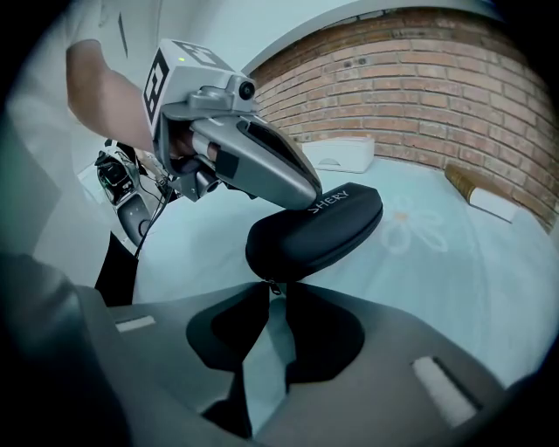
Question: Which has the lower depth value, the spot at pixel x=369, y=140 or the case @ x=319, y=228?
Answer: It's the case @ x=319, y=228.

